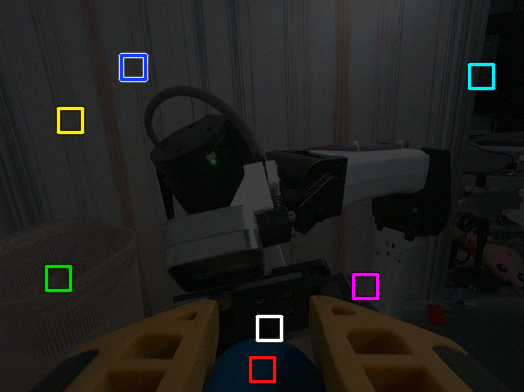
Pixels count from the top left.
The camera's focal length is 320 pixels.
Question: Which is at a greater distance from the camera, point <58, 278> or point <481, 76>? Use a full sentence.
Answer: Of point <58, 278> and point <481, 76>, the one farther from the camera is point <481, 76>.

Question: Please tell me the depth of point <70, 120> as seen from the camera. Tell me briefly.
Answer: Measured from the camera, point <70, 120> is 72.6 cm away.

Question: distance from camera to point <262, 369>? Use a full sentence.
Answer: The distance from the camera to point <262, 369> comes out to 7.3 cm.

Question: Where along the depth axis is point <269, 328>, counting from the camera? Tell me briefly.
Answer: Along the camera's viewing axis, point <269, 328> is 18.8 cm out.

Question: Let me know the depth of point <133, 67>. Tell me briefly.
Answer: Point <133, 67> lies at roughly 68.9 cm from the camera.

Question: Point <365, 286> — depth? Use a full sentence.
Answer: Relative to the camera, point <365, 286> sits at a depth of 83.9 cm.

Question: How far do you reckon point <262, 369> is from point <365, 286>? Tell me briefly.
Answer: The distance of point <262, 369> from point <365, 286> is about 84.0 cm.

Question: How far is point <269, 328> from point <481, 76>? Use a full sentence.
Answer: Point <481, 76> lies at a distance from point <269, 328> of about 87.3 cm.

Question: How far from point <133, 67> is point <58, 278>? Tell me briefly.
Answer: Point <58, 278> and point <133, 67> sit about 47.5 cm from each other.

